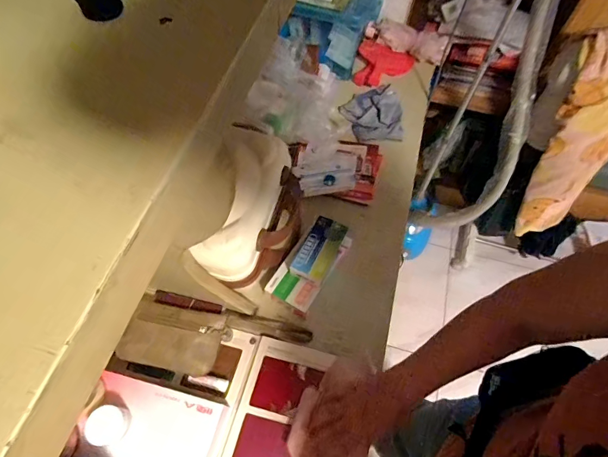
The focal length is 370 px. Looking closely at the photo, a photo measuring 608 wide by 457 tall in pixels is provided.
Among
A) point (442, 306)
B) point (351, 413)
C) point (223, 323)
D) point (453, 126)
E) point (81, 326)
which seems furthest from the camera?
point (442, 306)

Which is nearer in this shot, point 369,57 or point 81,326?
point 81,326

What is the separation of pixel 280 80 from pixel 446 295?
128.6 cm

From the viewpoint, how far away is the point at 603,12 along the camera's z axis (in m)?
1.027

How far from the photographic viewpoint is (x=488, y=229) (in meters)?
1.363

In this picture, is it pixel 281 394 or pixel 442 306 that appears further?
pixel 442 306

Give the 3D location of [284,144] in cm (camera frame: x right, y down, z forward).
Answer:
(-3.5, -16.4, 73.2)

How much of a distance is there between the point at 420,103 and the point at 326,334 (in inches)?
28.05

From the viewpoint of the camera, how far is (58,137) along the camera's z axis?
168 mm

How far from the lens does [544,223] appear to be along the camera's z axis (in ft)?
3.874

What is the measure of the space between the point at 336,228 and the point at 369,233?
0.136 m

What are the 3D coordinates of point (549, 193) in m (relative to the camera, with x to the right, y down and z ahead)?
(0.740, -0.104, 1.075)

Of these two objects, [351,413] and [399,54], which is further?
[399,54]

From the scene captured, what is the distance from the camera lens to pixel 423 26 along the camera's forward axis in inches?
49.40

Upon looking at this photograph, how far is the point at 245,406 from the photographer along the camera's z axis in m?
0.610

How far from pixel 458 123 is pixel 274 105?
38.21 inches

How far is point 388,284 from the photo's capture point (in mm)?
780

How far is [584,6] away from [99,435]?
1458 millimetres

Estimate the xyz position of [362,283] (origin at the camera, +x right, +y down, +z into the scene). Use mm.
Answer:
(123, 115, 758)

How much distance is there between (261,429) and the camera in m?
0.596

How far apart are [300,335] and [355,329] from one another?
0.109 m

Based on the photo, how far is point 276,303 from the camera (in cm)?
71.1

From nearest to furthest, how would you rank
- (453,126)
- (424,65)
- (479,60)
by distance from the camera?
1. (424,65)
2. (479,60)
3. (453,126)
